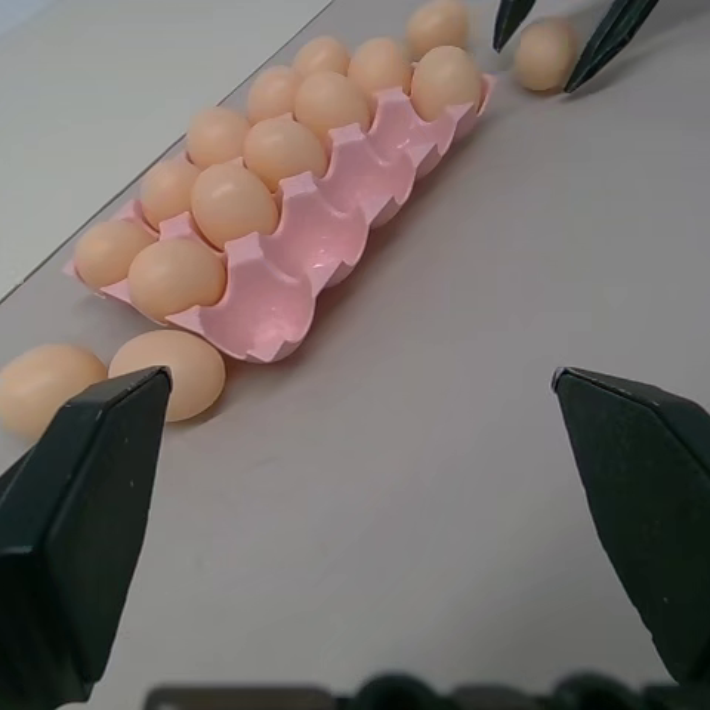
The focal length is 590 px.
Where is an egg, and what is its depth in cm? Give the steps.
Position in the image: (197, 366)
Opposite edges: (133, 339), (213, 402)
Span in pixels = √((213 - 133)² + (402 - 339)²) = 102 px
Physical span ≈ 4.2 cm
Depth = focal length × physical span / span in pixels = 590 × 4.2 / 102 = 24.3 cm
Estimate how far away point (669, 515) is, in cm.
7.3
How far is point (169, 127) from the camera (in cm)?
42.2
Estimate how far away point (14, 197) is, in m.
0.411
